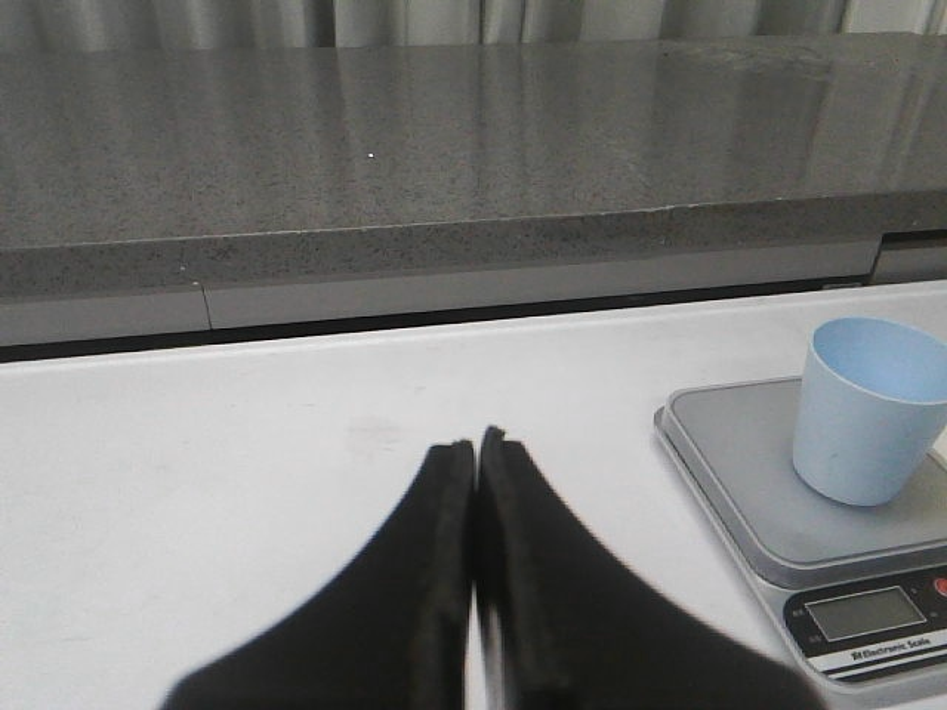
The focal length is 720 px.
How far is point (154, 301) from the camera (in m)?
0.560
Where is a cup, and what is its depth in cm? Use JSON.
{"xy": [866, 408], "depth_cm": 34.7}
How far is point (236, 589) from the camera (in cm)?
39.2
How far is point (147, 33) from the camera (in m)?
1.024
